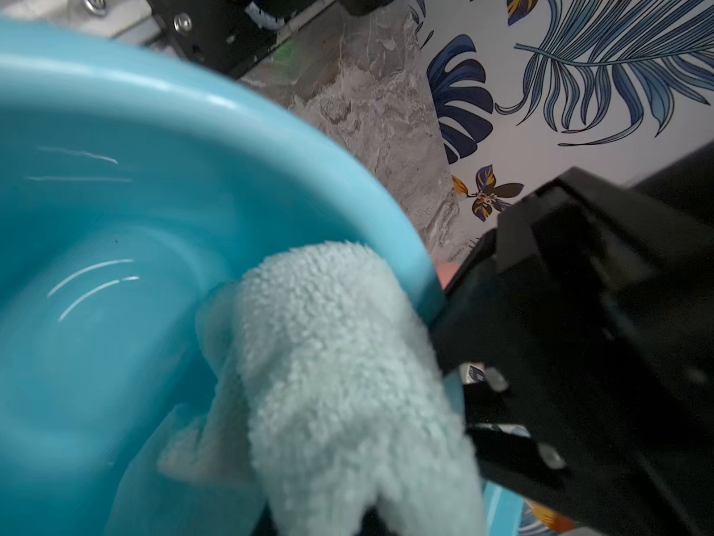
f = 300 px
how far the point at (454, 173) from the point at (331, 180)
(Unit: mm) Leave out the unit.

681

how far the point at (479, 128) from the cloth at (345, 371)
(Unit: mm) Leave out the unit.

647

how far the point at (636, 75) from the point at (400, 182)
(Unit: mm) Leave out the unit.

334

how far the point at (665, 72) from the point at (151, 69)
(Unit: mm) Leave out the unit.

624

